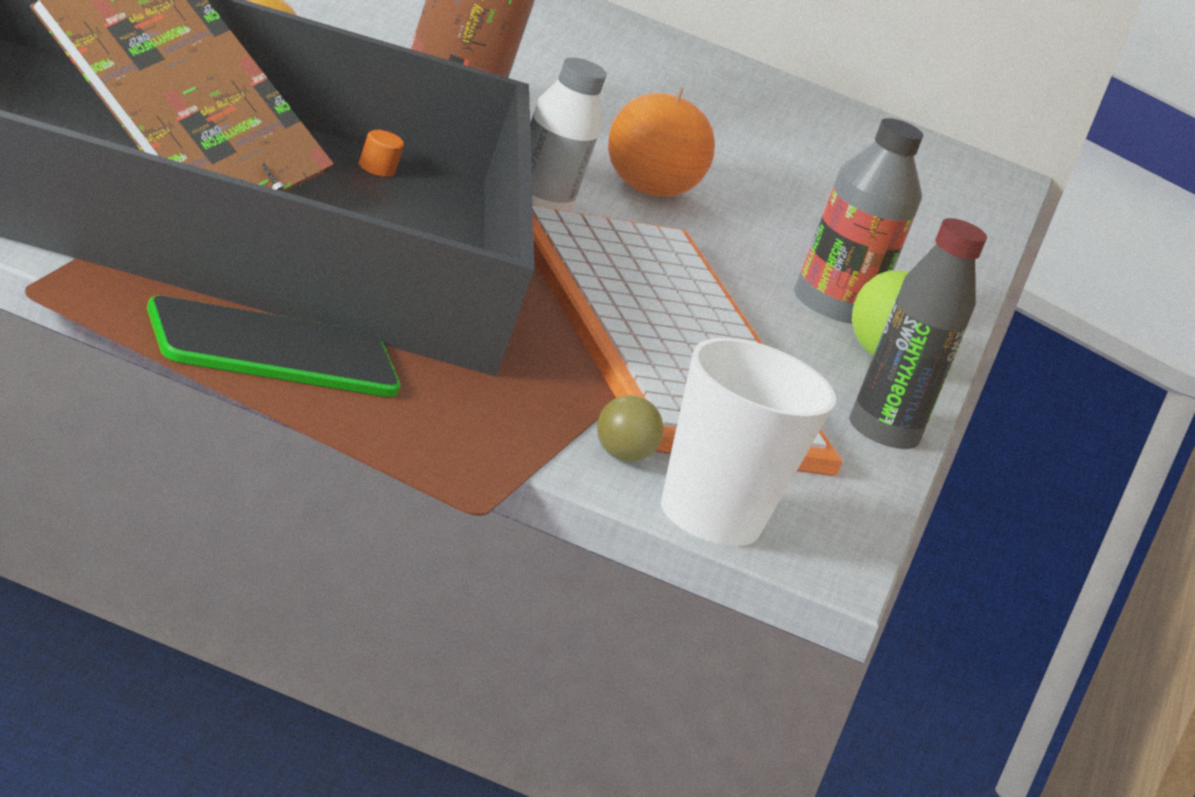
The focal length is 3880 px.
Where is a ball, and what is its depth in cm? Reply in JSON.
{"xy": [630, 428], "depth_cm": 228.8}
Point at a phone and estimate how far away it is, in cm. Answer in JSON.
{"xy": [272, 346], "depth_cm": 227.4}
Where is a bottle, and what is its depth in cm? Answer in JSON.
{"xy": [920, 340], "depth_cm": 242.2}
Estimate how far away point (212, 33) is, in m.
2.478
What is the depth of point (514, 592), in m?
3.228
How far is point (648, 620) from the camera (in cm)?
320.9
